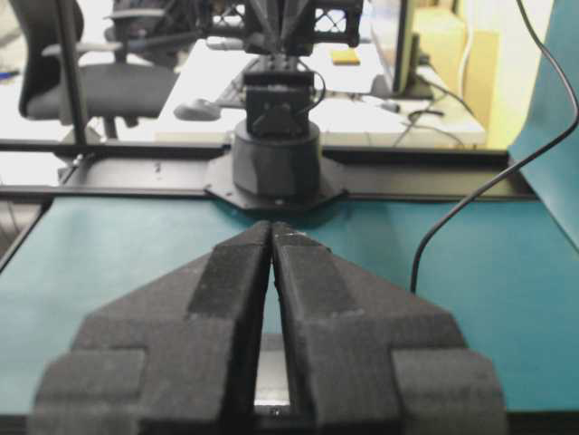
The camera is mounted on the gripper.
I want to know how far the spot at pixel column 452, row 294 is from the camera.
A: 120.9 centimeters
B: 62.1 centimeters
B
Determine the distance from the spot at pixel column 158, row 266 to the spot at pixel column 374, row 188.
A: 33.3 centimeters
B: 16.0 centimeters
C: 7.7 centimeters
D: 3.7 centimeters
A
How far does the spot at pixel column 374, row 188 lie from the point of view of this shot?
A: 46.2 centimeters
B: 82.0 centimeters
B
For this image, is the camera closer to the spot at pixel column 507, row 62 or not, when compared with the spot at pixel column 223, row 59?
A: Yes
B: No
B
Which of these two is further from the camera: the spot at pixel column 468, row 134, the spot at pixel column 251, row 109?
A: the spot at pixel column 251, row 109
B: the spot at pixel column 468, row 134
B
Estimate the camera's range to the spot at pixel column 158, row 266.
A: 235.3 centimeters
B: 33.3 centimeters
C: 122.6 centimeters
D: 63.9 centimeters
D
